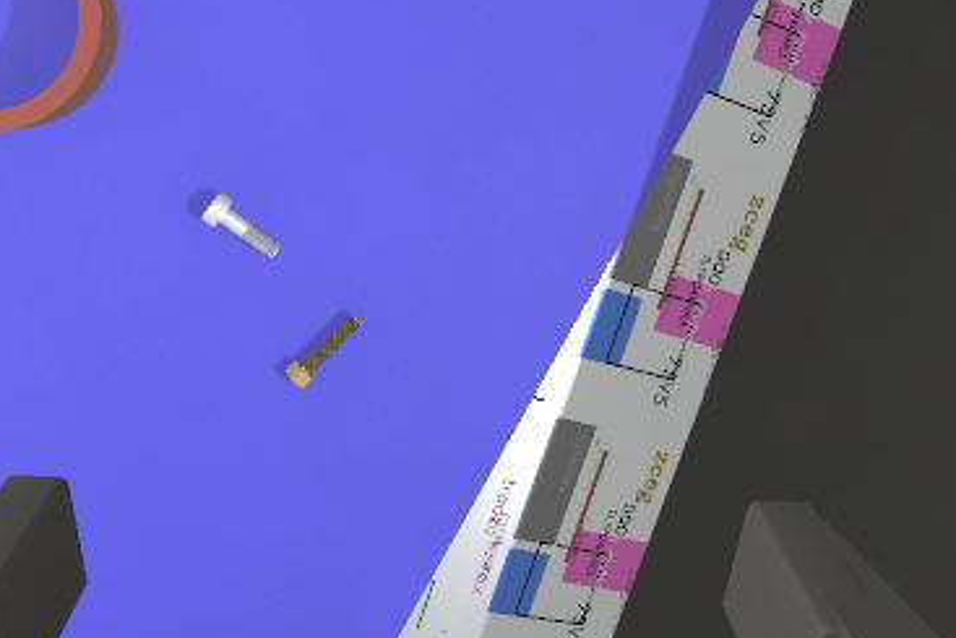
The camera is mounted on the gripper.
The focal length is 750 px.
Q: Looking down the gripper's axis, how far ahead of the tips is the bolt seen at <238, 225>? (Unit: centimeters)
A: 24.7 centimeters
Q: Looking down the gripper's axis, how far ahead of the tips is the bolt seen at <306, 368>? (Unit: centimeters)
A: 24.1 centimeters
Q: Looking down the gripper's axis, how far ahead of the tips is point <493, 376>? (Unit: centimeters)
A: 27.1 centimeters
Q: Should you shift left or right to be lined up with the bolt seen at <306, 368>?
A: Left
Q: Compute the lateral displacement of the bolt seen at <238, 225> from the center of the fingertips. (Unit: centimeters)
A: 8.3 centimeters left
